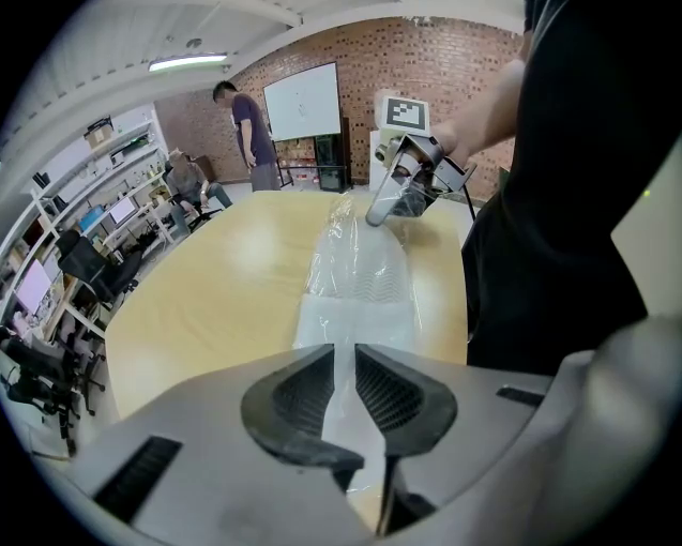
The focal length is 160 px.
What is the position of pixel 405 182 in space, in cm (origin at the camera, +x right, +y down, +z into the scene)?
(8.6, -12.1, 18.9)

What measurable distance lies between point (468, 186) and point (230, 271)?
285.9cm

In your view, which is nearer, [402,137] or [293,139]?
[402,137]

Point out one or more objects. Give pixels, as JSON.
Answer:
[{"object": "bag", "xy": [358, 271]}]

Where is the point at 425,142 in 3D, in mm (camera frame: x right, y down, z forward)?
(110, -169, 160)

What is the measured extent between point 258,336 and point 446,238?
31.5 cm

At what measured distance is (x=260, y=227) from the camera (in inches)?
12.41

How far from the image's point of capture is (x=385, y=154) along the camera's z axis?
21.3cm

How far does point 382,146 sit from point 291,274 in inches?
9.84

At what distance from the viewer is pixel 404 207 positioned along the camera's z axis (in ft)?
0.792

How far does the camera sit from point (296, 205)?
0.370 m

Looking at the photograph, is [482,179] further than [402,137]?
Yes

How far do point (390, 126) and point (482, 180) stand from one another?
2667mm

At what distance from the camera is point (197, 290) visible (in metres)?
0.212

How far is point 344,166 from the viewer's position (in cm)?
198.0

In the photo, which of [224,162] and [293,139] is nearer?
[293,139]

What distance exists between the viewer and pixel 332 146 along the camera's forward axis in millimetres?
1837

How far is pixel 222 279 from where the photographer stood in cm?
22.4
